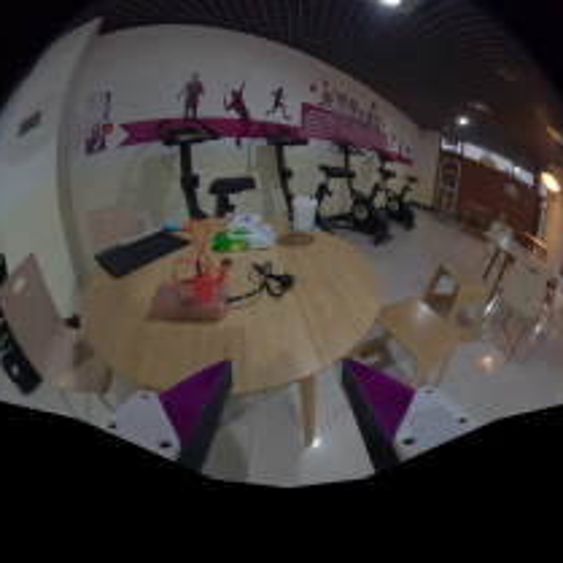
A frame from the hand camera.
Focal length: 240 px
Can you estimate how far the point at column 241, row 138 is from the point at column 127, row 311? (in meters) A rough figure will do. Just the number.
2.38
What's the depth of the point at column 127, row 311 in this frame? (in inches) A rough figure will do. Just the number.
17
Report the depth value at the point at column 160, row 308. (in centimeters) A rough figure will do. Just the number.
42
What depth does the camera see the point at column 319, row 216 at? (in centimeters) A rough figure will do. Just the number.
228
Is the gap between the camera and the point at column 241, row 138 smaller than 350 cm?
yes
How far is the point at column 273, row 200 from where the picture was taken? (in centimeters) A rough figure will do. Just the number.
289
